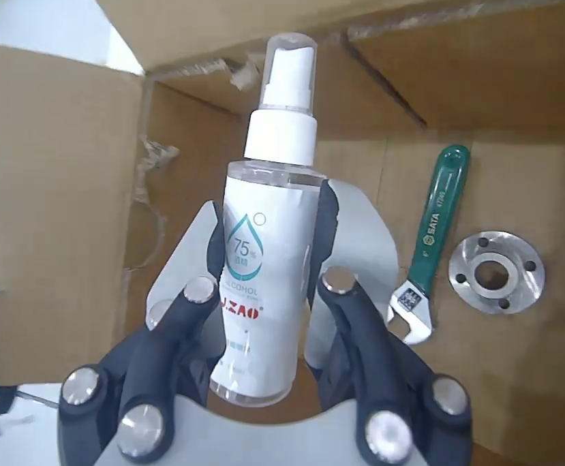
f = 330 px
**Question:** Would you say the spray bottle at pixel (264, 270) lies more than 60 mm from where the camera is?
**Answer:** Yes.

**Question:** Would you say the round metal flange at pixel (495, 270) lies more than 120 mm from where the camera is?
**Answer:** Yes.

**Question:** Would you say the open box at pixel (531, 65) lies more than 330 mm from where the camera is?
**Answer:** No.

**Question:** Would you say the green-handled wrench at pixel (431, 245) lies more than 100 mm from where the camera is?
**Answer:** Yes.

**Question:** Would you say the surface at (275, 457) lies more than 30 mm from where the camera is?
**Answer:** Yes.

